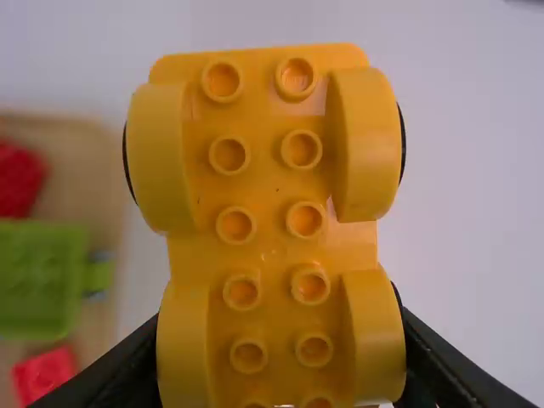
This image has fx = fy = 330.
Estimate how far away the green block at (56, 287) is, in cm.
19.1
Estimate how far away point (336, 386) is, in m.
0.079
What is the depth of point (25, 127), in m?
0.231
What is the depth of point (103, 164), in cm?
23.8
